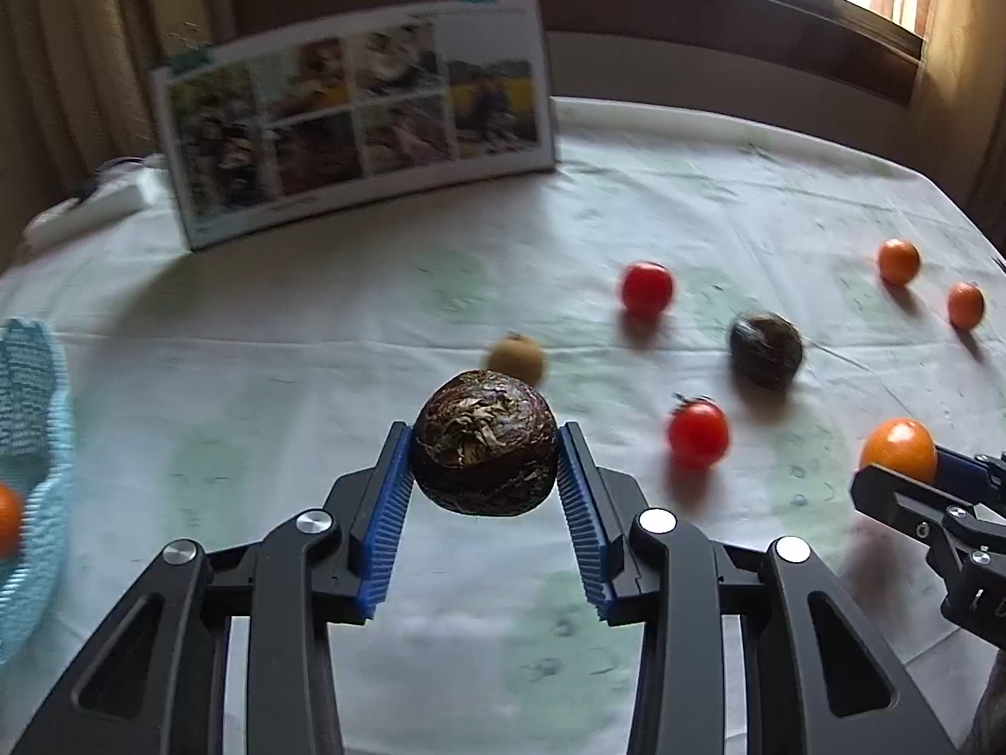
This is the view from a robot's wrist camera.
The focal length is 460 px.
Would it be a mistake to describe the dark rough fruit at (484, 436) as being to the right of the red tomato at (646, 291) in this photo?
Options: yes | no
yes
Would a coin placed midway between the red tomato at (646, 291) and the dark rough fruit at (484, 436) be on the left of the dark rough fruit at (484, 436) in the photo?
Options: no | yes
no
